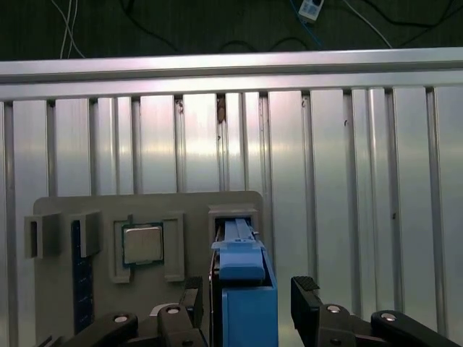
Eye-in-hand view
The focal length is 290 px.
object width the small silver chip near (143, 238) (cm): 3.2
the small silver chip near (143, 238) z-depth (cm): 24.7
